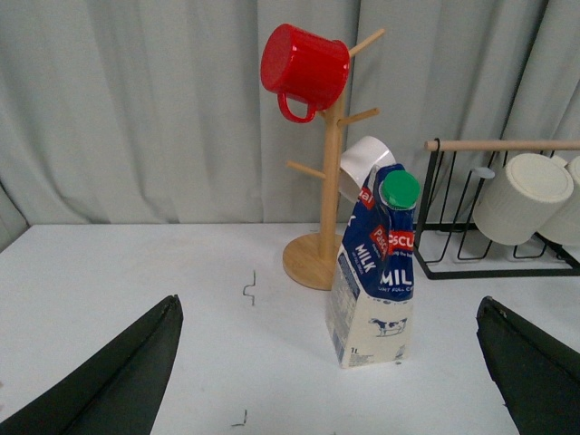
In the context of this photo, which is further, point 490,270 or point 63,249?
point 63,249

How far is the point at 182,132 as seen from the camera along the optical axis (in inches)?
19.85

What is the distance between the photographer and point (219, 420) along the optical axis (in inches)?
12.82

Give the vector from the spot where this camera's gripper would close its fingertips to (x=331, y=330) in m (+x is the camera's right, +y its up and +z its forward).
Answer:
(0.038, -0.100, 0.308)

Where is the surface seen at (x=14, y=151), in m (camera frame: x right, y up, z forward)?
(-0.399, 0.103, 0.518)

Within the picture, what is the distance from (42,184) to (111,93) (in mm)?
200

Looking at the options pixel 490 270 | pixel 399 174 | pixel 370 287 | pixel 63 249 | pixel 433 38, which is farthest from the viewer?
pixel 63 249

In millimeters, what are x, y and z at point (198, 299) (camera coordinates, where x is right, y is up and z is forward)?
(-116, -98, 463)

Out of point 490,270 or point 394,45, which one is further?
point 490,270

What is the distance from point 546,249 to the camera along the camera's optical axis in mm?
557

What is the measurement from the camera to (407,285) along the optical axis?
0.297 m

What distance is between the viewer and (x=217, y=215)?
1.980 ft

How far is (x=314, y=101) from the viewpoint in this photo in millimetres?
377

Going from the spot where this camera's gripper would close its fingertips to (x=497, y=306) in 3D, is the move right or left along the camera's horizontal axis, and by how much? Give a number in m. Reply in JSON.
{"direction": "right", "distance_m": 0.045}

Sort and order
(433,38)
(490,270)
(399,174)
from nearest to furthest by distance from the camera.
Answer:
1. (399,174)
2. (433,38)
3. (490,270)

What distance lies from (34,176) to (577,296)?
783 millimetres

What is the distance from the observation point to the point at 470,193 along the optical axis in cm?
53.9

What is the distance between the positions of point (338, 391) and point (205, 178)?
353 mm

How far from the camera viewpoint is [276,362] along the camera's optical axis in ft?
1.251

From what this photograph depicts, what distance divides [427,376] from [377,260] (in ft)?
0.481

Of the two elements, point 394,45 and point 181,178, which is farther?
point 181,178

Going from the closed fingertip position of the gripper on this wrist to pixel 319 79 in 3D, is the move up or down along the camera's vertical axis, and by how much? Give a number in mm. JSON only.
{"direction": "up", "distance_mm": 163}

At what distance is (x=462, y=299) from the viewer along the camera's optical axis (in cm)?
46.4

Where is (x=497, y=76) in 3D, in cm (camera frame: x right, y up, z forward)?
(27.7, 19.6, 47.9)

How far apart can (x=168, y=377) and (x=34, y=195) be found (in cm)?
61.7

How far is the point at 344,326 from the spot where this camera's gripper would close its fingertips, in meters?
0.273

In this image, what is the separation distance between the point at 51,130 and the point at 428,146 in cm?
51.7
